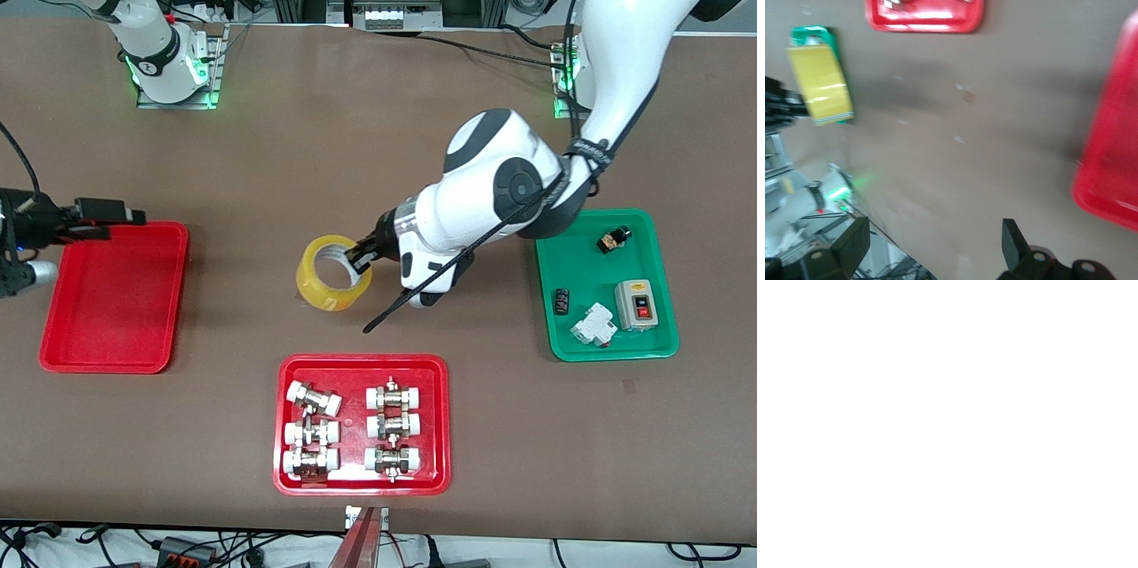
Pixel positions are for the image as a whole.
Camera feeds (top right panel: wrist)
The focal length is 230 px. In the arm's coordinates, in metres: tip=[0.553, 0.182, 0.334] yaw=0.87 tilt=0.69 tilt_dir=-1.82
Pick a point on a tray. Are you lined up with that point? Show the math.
Tray: at (1115, 152)
Where the gripper would land, going straight down: (1053, 115)
Gap right in the image ≈ 0.108 m
Gap up in the image ≈ -0.045 m
Image right, in the arm's axes = (cos(yaw), sin(yaw)) = (cos(0.87), sin(0.87)) = (0.645, 0.764)
Image up, in the arm's axes = (-sin(yaw), cos(yaw)) = (-0.764, 0.645)
Move = gap right × image right + gap up × image up = 0.108 × (0.645, 0.764) + (-0.045) × (-0.764, 0.645) = (0.104, 0.053) m
Target = tip + move = (0.553, 0.182) + (0.104, 0.053) = (0.657, 0.235) m
Distance to move = √(0.104² + 0.053²) = 0.117 m
Lined up (within 0.02 m)? 0.117 ≥ 0.02, so no
